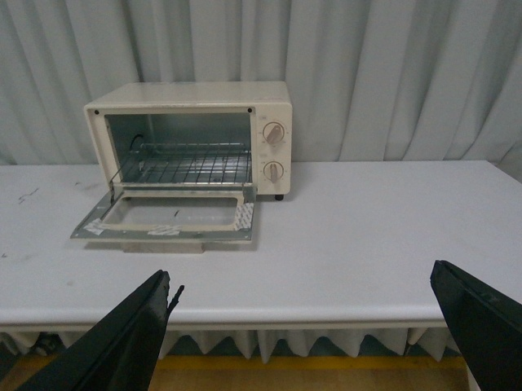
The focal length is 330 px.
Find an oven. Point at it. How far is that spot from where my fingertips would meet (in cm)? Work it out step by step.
Where the fingertips would meet: at (286, 272), depth ≈ 10.0 cm
Oven: at (189, 152), depth ≈ 75.6 cm
Ahead = object depth - fingertip depth = 75.6 - 10.0 = 65.6 cm
Right of the fingertips ≈ -17.5 cm
Down from the fingertips ≈ -13.1 cm
Straight-line distance = √(ahead² + right² + down²) = √(65.6² + (-17.5)² + (-13.1)²) = 69.1 cm
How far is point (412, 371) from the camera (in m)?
0.949
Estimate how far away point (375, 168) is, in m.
0.821
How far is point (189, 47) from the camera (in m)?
0.690
